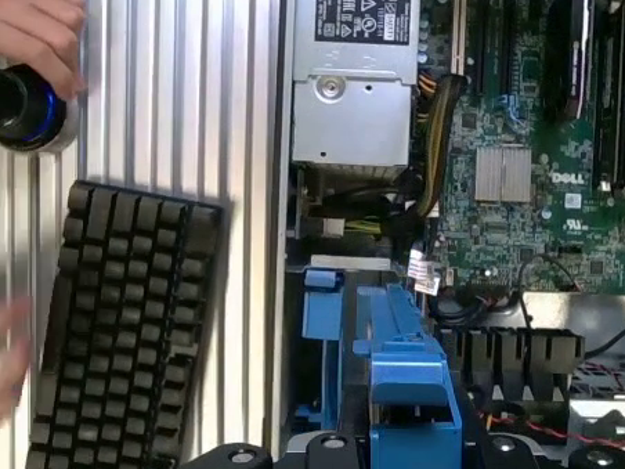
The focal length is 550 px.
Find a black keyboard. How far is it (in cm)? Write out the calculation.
Position in the image: (136, 263)
Opposite edges: (41, 367), (190, 392)
Apparent span = √((190 − 41)² + (392 − 367)²) = 151 px
True span ≈ 12.0 cm
Depth = focal length × true span ÷ apparent span = 550 × 12.0 ÷ 151 = 43.7 cm
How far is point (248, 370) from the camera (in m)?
0.468
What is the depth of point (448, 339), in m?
0.373
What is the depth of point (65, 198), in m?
0.462
